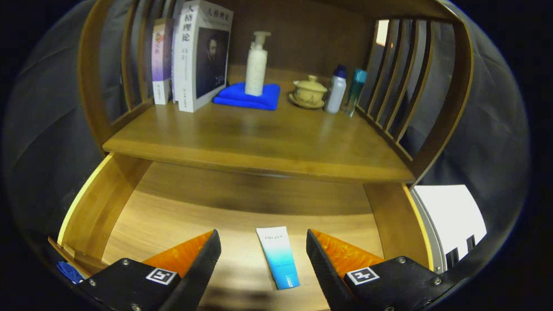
point (288, 89) depth: 48.3 centimeters
point (174, 242) depth: 21.6 centimeters
point (199, 140) depth: 24.1 centimeters
point (369, 216) depth: 31.4 centimeters
